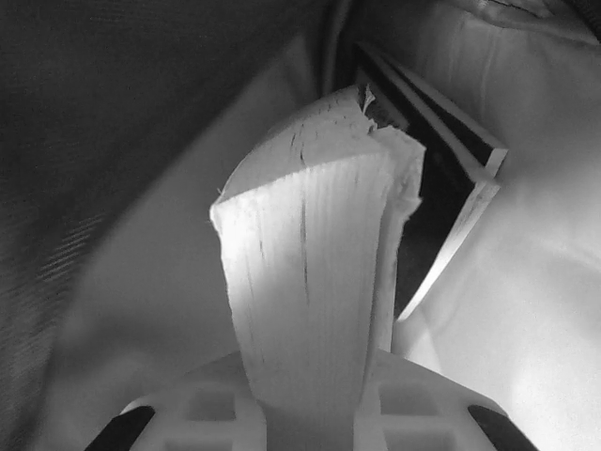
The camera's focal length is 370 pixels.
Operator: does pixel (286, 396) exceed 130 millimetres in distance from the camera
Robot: No.
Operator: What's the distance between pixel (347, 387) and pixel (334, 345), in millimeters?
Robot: 8 millimetres.
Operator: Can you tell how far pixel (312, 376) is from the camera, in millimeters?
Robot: 63 millimetres.
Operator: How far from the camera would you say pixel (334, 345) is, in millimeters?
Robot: 61 millimetres.
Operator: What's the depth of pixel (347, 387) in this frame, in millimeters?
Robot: 63 millimetres.
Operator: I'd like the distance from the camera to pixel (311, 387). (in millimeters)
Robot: 64 millimetres.
